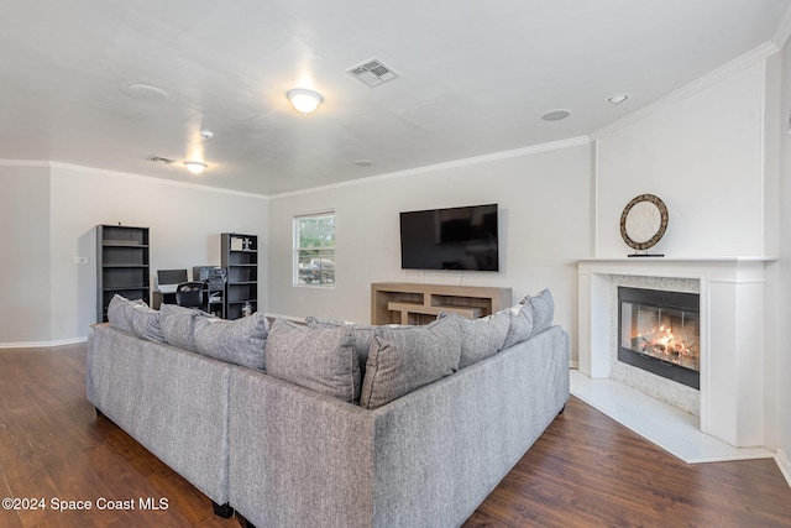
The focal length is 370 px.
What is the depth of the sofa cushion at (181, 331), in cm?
214.6
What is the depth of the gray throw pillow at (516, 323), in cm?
235.4
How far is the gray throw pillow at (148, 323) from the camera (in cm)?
235.2
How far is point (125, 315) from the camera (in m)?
2.67
